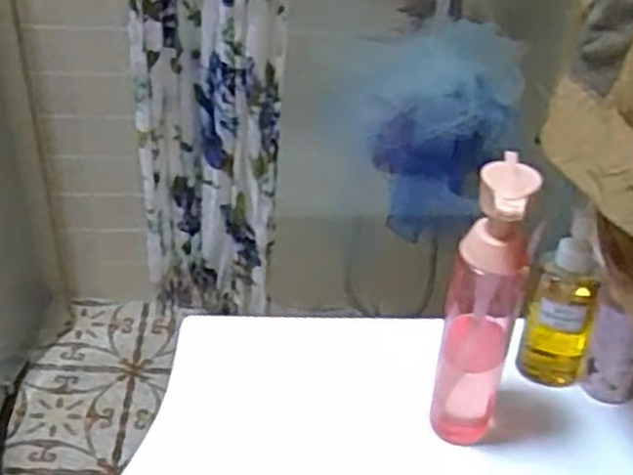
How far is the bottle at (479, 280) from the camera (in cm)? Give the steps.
Edge pixels: (517, 154), (451, 443)
Real span: about 21.9 cm
Span in pixels = sqrt((517 - 451)^2 + (443 - 154)^2) = 296 px
Focal length: about 780 px
Distance = focal length * real span / span in pixels = 780 * 21.9 / 296 = 57.7 cm
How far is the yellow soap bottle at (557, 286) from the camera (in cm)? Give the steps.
Edge pixels: (586, 207), (544, 385)
Real span: about 15.3 cm
Span in pixels = sqrt((586 - 544)^2 + (385 - 207)^2) = 183 px
Distance = focal length * real span / span in pixels = 780 * 15.3 / 183 = 65.2 cm
